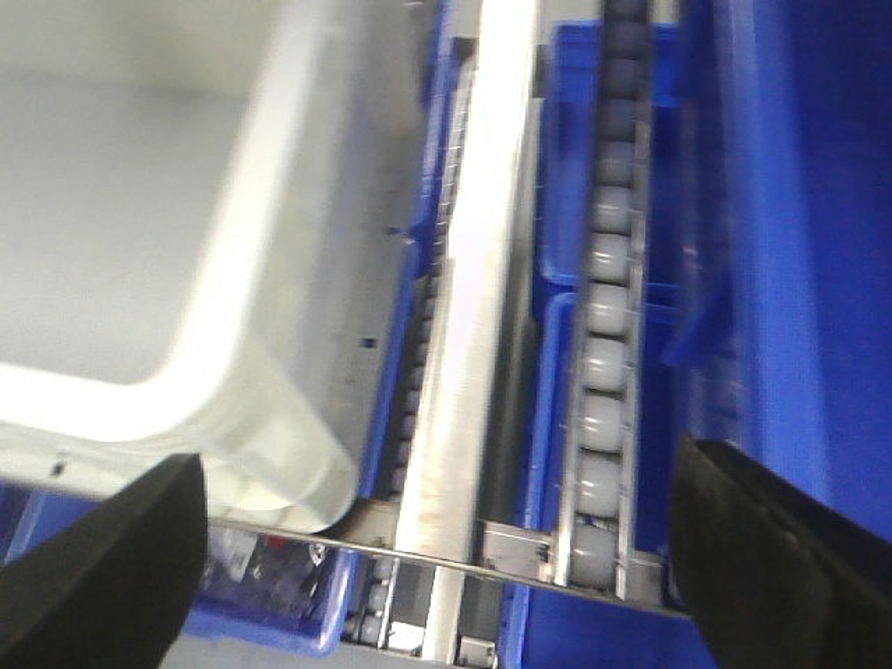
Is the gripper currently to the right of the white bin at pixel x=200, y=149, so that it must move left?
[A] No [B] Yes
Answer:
B
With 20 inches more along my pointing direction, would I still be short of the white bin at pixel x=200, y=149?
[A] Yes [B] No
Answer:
B
